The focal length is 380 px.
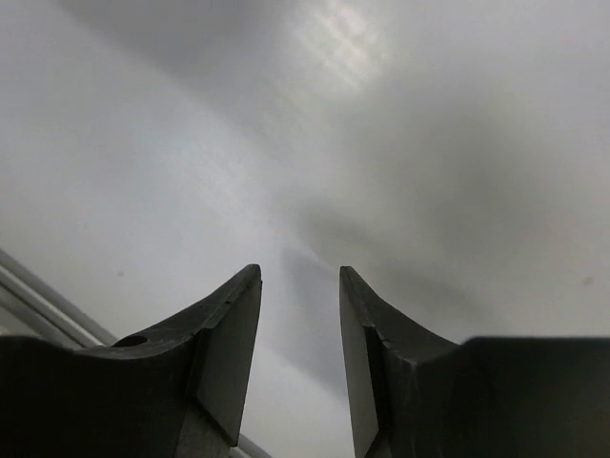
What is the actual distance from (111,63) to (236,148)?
0.07 meters

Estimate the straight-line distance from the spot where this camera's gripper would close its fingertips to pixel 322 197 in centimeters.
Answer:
3.8

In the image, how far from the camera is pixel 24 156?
0.19 m

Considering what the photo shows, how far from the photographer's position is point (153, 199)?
18.2 centimetres

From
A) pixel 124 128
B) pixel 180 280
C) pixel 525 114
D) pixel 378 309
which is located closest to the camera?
pixel 378 309

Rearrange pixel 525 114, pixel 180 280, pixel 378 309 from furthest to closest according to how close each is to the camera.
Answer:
pixel 180 280, pixel 525 114, pixel 378 309

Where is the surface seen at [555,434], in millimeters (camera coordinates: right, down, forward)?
(19, 16, 29)

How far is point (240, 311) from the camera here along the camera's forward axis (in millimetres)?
109

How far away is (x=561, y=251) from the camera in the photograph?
15.6cm

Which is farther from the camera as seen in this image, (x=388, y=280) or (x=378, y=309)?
(x=388, y=280)

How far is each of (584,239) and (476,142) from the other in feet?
0.20

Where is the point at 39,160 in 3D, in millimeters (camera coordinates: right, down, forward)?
(-139, -33, 187)

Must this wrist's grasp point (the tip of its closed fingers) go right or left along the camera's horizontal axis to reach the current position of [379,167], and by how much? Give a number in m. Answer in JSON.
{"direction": "right", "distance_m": 0.034}

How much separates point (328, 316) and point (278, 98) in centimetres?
10.5

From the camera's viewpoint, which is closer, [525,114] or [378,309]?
[378,309]

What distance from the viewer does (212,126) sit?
0.17 meters

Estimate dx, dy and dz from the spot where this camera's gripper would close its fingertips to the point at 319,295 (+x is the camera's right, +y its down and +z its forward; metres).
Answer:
(0.009, 0.015, 0.034)

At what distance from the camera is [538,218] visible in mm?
154

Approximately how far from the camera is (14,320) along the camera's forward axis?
8.81 inches

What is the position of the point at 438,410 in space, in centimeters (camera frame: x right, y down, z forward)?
(1.3, 2.0, 4.0)

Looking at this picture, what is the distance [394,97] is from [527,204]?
7.0 centimetres

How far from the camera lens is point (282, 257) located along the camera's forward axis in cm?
18.0

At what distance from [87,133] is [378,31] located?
141 mm

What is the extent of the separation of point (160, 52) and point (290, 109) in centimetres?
6.1

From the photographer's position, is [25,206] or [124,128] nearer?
[124,128]

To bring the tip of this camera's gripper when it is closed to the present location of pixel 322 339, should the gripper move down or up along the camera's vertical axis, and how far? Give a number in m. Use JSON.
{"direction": "down", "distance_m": 0.038}

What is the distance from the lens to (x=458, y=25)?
0.450 feet
